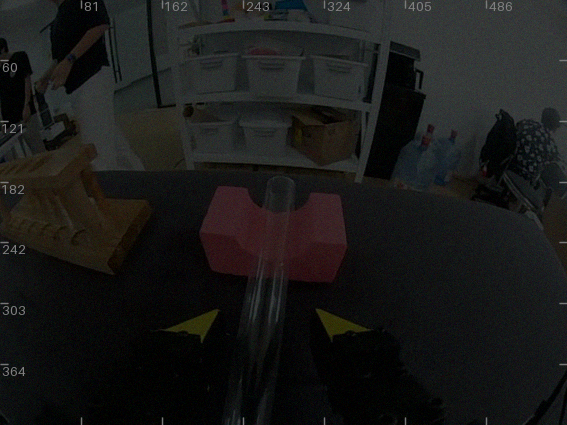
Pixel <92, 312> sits 10.8 centimeters from the camera.
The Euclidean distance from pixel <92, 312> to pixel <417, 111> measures 170.8 centimeters.
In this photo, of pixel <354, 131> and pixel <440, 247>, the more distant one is pixel <354, 131>.
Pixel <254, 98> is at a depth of 119.0 centimeters.
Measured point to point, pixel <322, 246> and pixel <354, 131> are 144.2 centimeters apart.
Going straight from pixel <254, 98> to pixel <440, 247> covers 124.3 centimeters.
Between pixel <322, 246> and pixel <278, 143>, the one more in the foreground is pixel <322, 246>.
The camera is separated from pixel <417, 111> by 127.9 centimeters.
